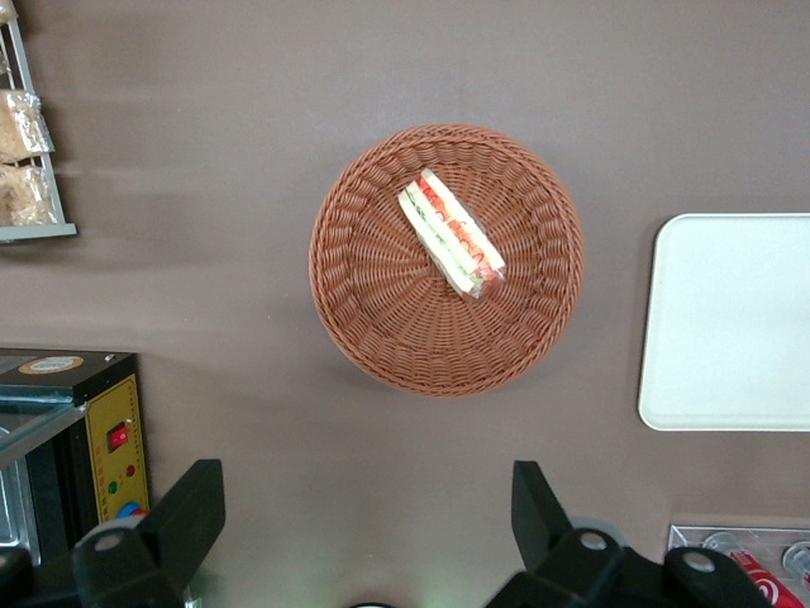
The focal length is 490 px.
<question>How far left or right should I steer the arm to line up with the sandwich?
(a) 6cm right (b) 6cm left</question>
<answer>(a) 6cm right</answer>
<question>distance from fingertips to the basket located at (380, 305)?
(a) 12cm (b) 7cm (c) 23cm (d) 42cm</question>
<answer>(d) 42cm</answer>
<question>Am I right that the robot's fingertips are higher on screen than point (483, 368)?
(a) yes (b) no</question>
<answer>(b) no</answer>
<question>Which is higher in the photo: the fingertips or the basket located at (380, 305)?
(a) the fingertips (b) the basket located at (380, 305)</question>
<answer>(b) the basket located at (380, 305)</answer>
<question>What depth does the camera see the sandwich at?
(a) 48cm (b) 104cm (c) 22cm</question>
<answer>(a) 48cm</answer>
